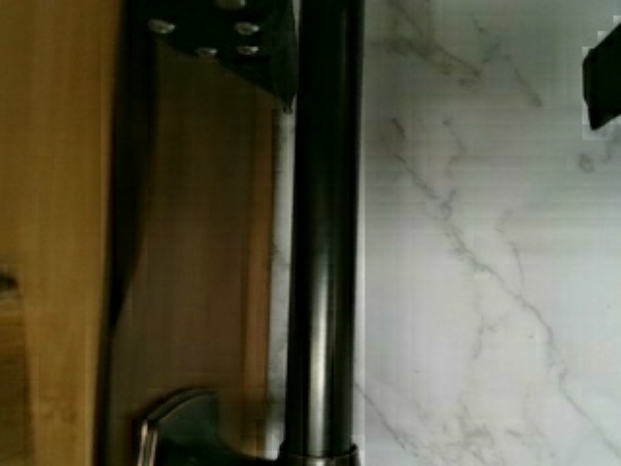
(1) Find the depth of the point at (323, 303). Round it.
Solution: 7 inches
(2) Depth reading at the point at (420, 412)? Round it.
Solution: 10 inches
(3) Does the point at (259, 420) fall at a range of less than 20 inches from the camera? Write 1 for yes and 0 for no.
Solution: 1
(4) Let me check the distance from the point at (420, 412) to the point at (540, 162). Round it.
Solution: 5 inches
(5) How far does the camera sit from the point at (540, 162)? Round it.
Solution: 10 inches
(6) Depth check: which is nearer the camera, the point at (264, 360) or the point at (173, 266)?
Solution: The point at (173, 266)
